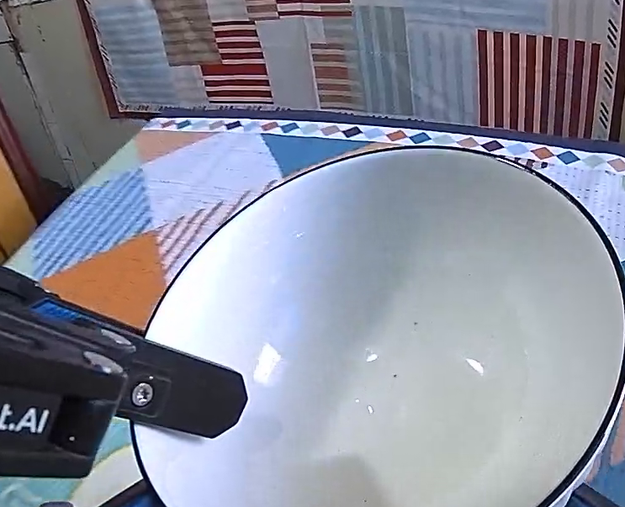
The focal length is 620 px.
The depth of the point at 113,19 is 62 in.
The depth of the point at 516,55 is 47 in.
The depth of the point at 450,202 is 6 in.
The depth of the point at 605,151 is 20 in.
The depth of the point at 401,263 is 6 in.
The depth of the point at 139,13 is 60 in.
